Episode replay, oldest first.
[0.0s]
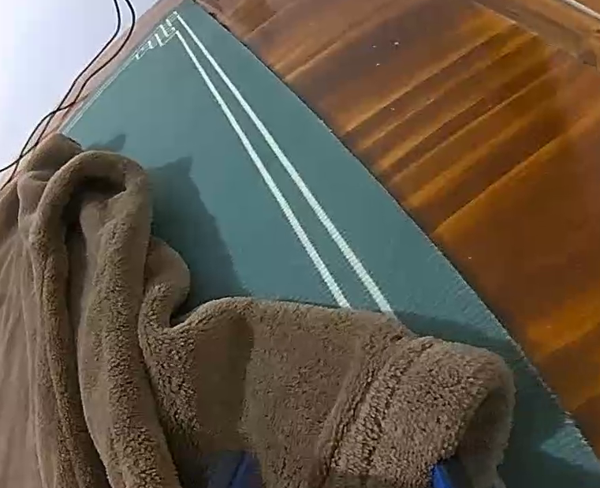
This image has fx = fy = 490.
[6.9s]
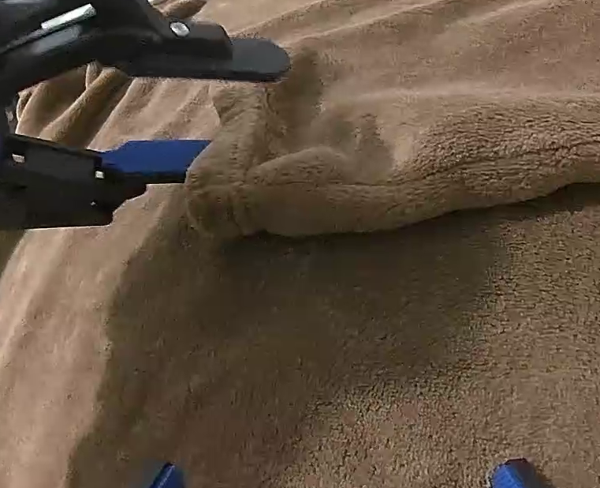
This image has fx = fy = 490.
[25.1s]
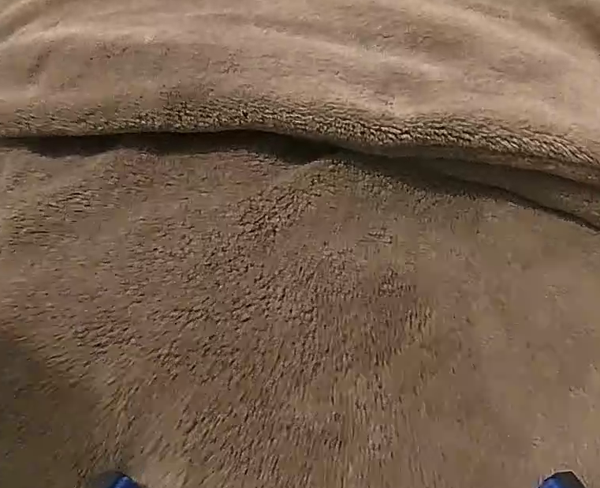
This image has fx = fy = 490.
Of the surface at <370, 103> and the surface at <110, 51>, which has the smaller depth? surface at <370, 103>
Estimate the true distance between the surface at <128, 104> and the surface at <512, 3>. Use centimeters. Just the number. 15.7
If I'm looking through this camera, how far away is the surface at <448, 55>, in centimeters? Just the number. 15.3
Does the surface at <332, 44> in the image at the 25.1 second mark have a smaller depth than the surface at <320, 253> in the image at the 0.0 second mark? Yes
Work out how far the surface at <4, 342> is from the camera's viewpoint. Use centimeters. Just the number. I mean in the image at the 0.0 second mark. 34.7
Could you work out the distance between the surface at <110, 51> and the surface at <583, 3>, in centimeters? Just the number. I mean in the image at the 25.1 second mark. 20.1
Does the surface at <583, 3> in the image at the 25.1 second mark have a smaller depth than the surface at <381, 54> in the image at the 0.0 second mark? Yes
